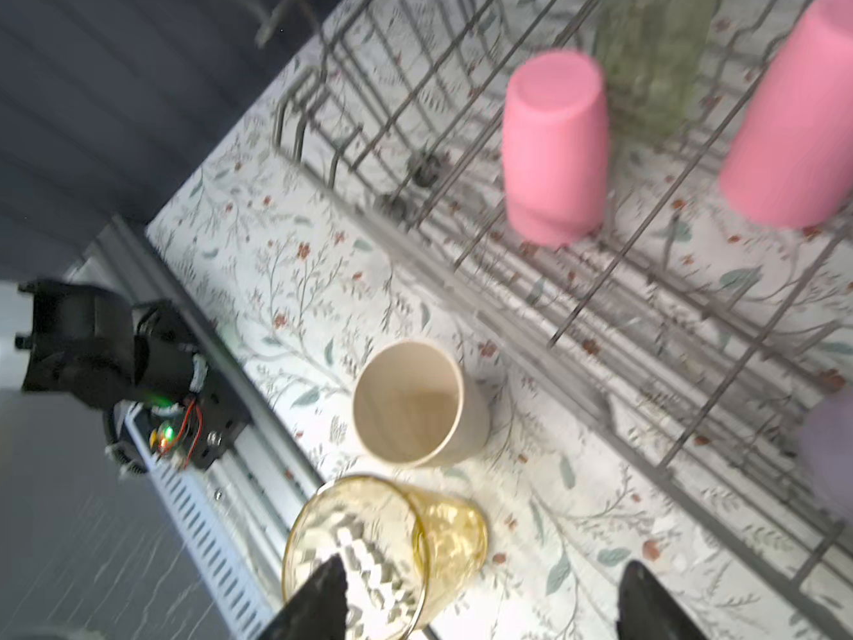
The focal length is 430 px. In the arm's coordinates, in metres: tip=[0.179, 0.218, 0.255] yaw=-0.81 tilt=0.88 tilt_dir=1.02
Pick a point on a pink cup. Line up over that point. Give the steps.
Pink cup: pixel (849, 65)
Spot straight below the gripper: (579, 536)
Gap right in the picture ~ 0.162 m
Gap up in the picture ~ 0.206 m
Picture right, in the arm's axes = (cos(yaw), sin(yaw)) = (cos(-0.81), sin(-0.81)) = (0.689, -0.724)
Picture up, in the arm's axes = (-sin(yaw), cos(yaw)) = (0.724, 0.689)
Move = gap right * picture right + gap up * picture up = 0.162 * (0.689, -0.724) + 0.206 * (0.724, 0.689) = (0.261, 0.025) m
Target = tip + move = (0.179, 0.218) + (0.261, 0.025) = (0.440, 0.243) m
Length of the move = sqrt(0.261**2 + 0.025**2) = 0.262 m
Lined up to begin with (within 0.02 m)? 0.262 >= 0.02, so no
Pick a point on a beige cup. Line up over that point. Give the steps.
Beige cup: pixel (422, 418)
Spot straight below the gripper: (579, 536)
Gap right in the picture ~ -0.116 m
Gap up in the picture ~ 0.083 m
Picture right, in the arm's axes = (cos(yaw), sin(yaw)) = (cos(-0.81), sin(-0.81)) = (0.689, -0.724)
Picture up, in the arm's axes = (-sin(yaw), cos(yaw)) = (0.724, 0.689)
Move = gap right * picture right + gap up * picture up = -0.116 * (0.689, -0.724) + 0.083 * (0.724, 0.689) = (-0.020, 0.141) m
Target = tip + move = (0.179, 0.218) + (-0.020, 0.141) = (0.159, 0.359) m
Length of the move = sqrt((-0.020)**2 + 0.141**2) = 0.142 m
Lined up to begin with (within 0.02 m)? 0.142 >= 0.02, so no
